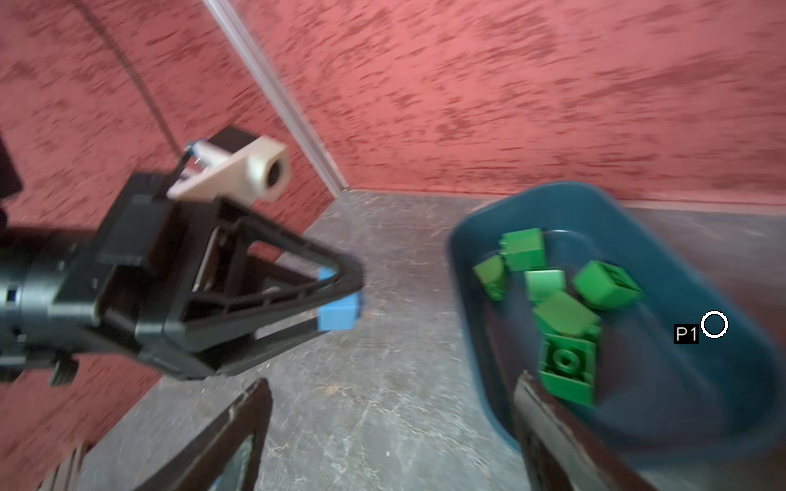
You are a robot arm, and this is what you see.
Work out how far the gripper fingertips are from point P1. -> 23 cm
